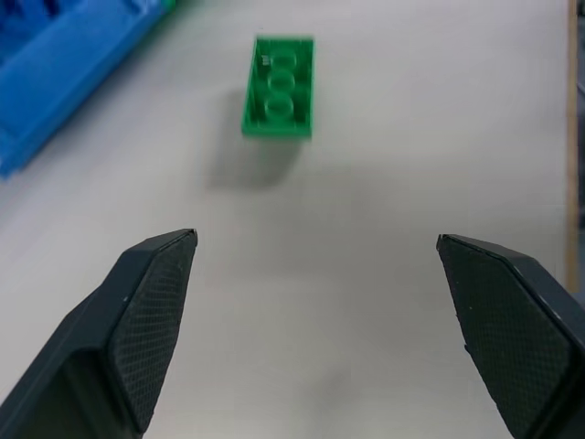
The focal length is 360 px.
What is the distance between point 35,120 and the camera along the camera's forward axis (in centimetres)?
15.6

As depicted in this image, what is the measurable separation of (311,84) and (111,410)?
0.486 ft

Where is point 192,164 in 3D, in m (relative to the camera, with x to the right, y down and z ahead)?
(-0.051, -0.029, 0.183)

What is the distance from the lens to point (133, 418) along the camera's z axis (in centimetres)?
6.3

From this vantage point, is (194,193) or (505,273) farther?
(194,193)

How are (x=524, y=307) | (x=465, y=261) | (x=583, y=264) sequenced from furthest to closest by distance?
(x=583, y=264)
(x=465, y=261)
(x=524, y=307)

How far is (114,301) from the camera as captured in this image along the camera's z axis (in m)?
0.06

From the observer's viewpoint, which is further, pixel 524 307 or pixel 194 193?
pixel 194 193

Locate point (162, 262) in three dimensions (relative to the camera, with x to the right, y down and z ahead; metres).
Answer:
(-0.027, 0.009, 0.075)

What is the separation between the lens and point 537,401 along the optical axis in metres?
0.06

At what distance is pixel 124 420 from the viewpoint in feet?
0.21

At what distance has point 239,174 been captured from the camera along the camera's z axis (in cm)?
18.0

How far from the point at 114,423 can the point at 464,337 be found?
0.08 m

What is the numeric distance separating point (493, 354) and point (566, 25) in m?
0.23

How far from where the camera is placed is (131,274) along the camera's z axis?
0.07 m

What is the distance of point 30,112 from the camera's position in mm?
155

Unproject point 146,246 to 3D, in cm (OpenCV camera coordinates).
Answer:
(-3.2, 0.6, 7.9)

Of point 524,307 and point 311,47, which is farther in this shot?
point 311,47

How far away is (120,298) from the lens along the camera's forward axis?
6.2 cm

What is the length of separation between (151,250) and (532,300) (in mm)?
74

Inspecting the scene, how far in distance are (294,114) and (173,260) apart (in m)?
0.10

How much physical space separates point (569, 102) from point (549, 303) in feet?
0.61

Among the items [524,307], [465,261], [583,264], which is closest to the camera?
[524,307]
